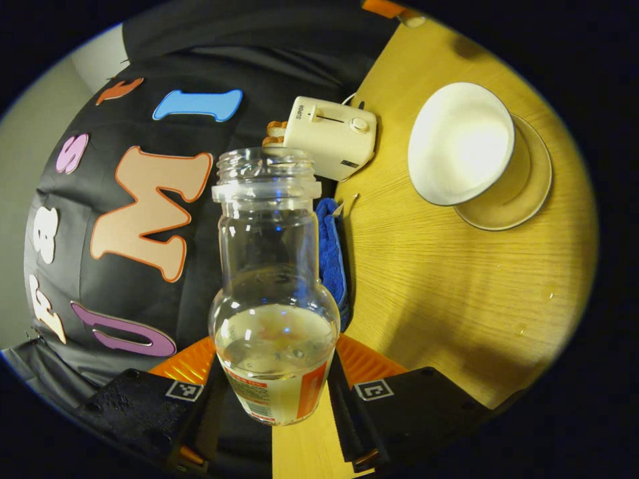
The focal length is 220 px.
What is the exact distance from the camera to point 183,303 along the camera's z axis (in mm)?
408

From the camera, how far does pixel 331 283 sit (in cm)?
30.5

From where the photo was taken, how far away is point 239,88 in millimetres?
447

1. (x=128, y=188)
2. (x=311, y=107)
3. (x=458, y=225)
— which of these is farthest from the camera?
(x=128, y=188)

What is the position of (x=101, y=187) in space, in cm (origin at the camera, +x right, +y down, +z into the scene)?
(-57.8, -17.3, 33.1)

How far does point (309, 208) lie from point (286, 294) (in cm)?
4.1

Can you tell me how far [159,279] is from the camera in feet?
1.268

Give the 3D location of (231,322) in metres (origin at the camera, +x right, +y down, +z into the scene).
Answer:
(-0.036, 0.041, 0.079)

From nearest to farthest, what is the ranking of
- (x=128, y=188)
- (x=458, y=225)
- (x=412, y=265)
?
(x=458, y=225)
(x=412, y=265)
(x=128, y=188)

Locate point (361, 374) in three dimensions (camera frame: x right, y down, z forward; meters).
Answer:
(0.025, 0.076, 0.086)

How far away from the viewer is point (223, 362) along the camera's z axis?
0.256 ft

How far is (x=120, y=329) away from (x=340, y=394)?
0.646 m

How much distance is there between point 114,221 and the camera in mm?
346

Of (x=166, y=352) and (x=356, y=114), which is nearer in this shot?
(x=356, y=114)

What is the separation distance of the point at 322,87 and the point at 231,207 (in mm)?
566

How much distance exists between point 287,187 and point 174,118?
0.618 m

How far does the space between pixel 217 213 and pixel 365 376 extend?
0.457 m

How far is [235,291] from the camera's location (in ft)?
0.270

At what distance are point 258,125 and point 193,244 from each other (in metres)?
0.379

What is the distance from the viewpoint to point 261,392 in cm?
7.5

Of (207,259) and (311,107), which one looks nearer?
(311,107)

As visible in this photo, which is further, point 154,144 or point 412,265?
point 154,144

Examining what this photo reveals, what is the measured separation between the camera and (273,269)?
0.082m
